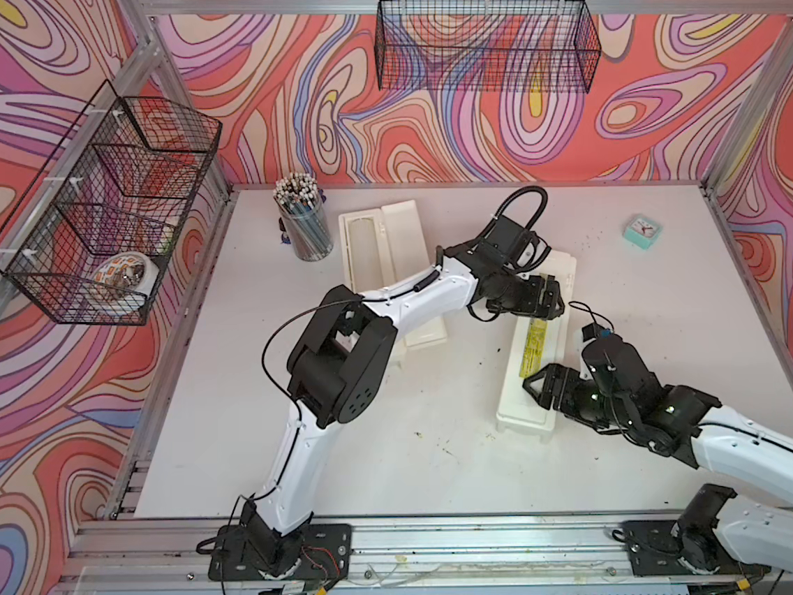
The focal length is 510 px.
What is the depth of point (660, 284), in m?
1.061
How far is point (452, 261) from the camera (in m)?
0.703
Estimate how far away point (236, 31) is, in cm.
96.8
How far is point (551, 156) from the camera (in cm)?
121.6
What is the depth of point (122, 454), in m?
0.883
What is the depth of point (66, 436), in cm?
75.7
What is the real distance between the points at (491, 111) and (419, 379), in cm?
58.3
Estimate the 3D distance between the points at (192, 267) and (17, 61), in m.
0.546
